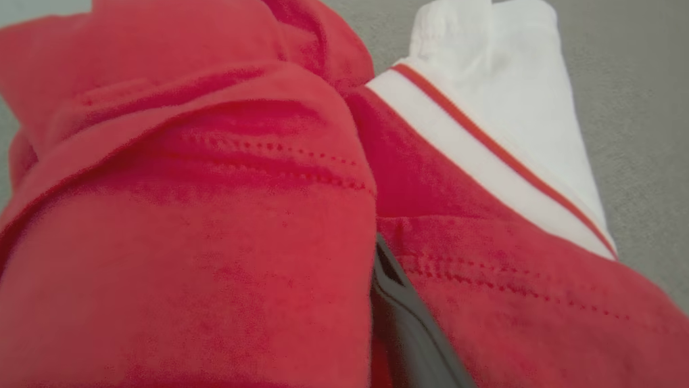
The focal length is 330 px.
**Question:** Distance from the spot at pixel column 662, row 100 to the spot at pixel column 664, row 166, in cm? Use a full sentence.
**Answer:** Measured point to point, the spot at pixel column 664, row 166 and the spot at pixel column 662, row 100 are 5.9 cm apart.

**Question:** How far does the camera sit from the spot at pixel column 627, row 2, in cm? Use a full sentence.
**Answer:** The spot at pixel column 627, row 2 has a depth from the camera of 28.7 cm.

**Question:** Give the depth of the spot at pixel column 623, row 30 relative to the camera. Use cm. Use a full sentence.
**Answer:** The z-distance from the camera to the spot at pixel column 623, row 30 is 25.7 cm.

**Question:** Could you estimate how far the spot at pixel column 631, row 160 is from the camera, in cm? Use a full sentence.
**Answer:** The range from the camera to the spot at pixel column 631, row 160 is 18.6 cm.

**Question:** Report the depth value at the spot at pixel column 662, row 100. Use cm. Use a full sentence.
**Answer:** The depth of the spot at pixel column 662, row 100 is 22.1 cm.

**Question:** Compute the depth of the spot at pixel column 584, row 64 in camera coordinates. Use cm. Use a full sentence.
**Answer:** From the lens, the spot at pixel column 584, row 64 is about 22.1 cm away.

